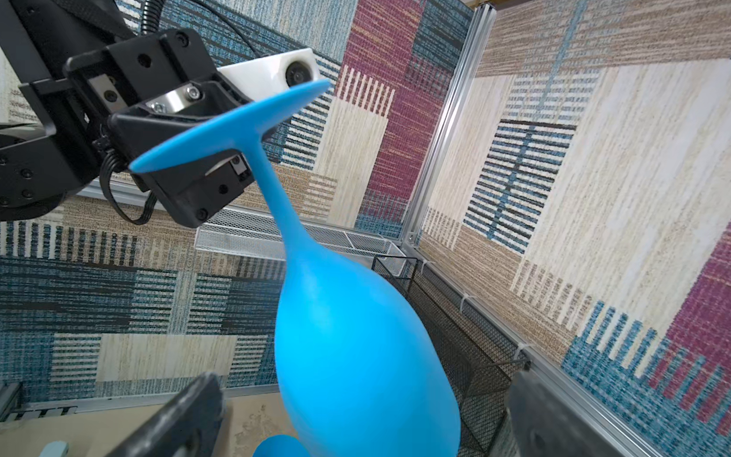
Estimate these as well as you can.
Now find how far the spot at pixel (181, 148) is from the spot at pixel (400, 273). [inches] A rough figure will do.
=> It's about 26 in.
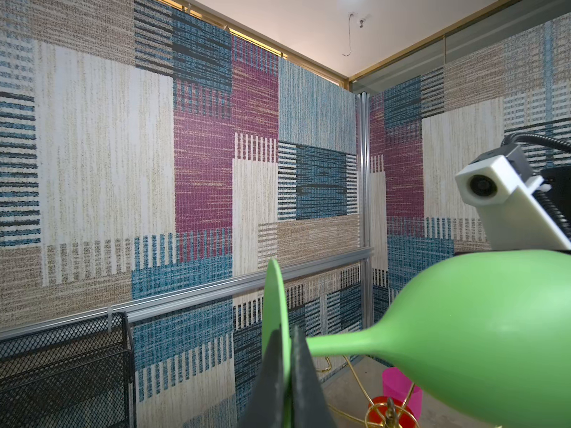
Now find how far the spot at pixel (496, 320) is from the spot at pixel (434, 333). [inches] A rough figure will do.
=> It's about 1 in.
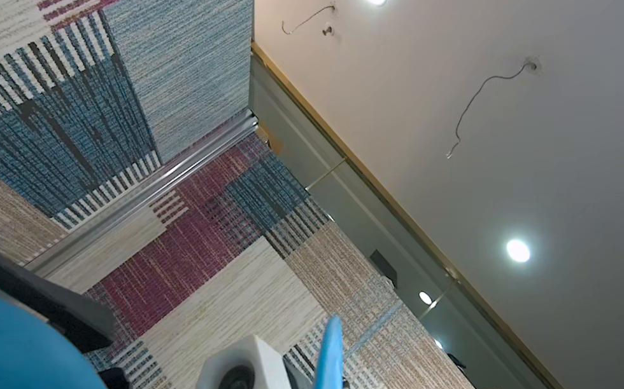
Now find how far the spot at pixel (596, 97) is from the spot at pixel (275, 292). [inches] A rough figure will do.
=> It's about 55 in.
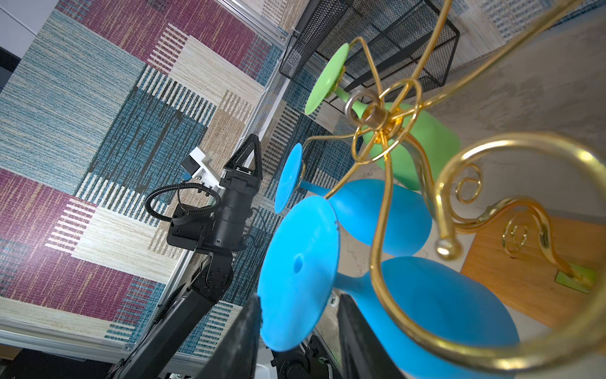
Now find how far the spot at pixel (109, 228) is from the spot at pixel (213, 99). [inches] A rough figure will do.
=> It's about 18 in.
